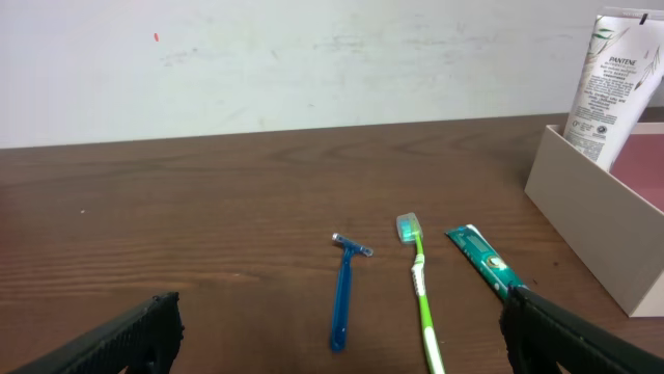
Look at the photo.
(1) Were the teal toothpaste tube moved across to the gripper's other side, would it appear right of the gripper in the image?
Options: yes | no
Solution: no
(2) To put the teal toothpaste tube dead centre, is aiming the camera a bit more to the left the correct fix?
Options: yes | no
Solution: no
